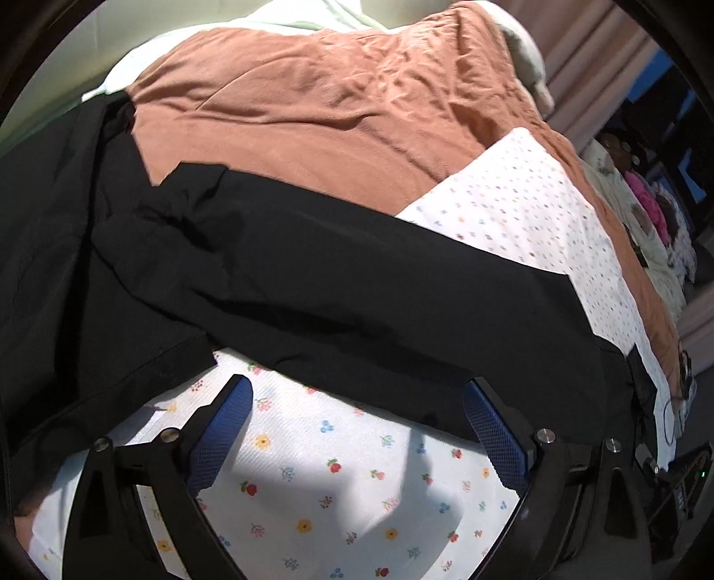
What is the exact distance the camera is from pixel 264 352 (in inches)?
4.84

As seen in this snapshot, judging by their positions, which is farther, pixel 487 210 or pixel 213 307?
pixel 487 210

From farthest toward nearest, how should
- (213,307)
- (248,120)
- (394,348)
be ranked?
(248,120)
(394,348)
(213,307)

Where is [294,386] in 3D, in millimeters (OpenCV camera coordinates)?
(-30, 42, 130)

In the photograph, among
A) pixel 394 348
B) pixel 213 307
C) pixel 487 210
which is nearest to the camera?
pixel 213 307

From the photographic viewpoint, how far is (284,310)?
0.416ft

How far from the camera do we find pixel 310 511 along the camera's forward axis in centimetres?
10.0

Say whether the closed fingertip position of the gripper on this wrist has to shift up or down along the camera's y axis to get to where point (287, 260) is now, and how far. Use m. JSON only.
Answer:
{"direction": "up", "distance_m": 0.056}

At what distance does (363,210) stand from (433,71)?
382 millimetres

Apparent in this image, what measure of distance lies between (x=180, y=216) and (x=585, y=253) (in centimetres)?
55.6

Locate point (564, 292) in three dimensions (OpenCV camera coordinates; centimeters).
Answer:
(19.5, -0.8, 20.2)

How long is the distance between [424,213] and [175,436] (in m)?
0.24

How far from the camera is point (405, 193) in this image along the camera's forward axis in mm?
238

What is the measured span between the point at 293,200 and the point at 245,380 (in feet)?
0.40

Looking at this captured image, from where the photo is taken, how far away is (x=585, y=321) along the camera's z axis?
0.19m

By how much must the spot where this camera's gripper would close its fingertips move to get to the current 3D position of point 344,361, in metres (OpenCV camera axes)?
(-0.005, -0.005, 0.005)

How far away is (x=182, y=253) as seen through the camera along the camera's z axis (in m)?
0.12

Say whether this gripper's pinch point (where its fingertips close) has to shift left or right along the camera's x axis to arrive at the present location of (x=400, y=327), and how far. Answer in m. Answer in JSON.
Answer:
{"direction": "right", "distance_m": 0.025}

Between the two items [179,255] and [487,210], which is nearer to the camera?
[179,255]

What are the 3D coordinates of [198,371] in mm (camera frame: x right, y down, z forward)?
(-69, 31, 106)

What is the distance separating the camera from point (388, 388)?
0.449ft

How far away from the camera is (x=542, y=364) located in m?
0.17

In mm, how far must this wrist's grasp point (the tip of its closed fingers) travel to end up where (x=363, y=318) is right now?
29

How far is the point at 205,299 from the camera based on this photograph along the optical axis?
0.12 metres

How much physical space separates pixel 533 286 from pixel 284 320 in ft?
0.67

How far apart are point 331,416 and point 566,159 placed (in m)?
0.60

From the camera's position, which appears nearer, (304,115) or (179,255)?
(179,255)
